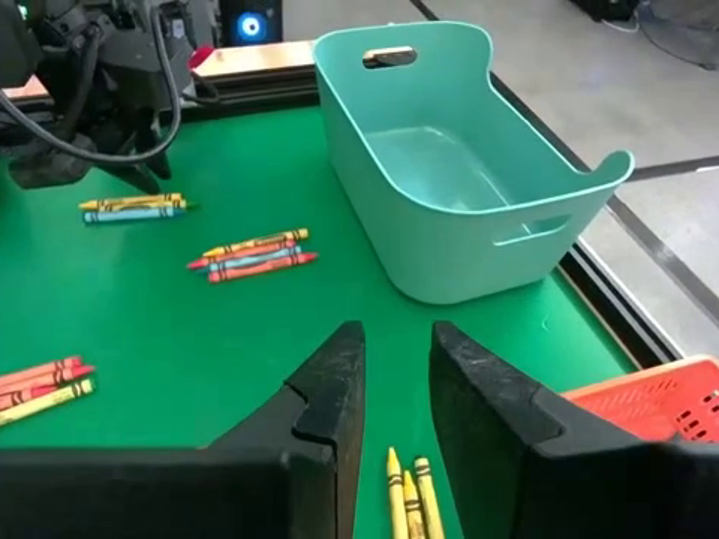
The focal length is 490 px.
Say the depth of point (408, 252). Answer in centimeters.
34.8 cm or so.
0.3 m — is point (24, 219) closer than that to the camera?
no
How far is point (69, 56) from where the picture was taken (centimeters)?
Around 32.9 cm.
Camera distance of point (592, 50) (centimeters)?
Looks like 283.4 cm.
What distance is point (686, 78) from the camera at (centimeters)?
265.1 cm or so.
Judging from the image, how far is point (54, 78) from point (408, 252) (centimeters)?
~28.0 cm
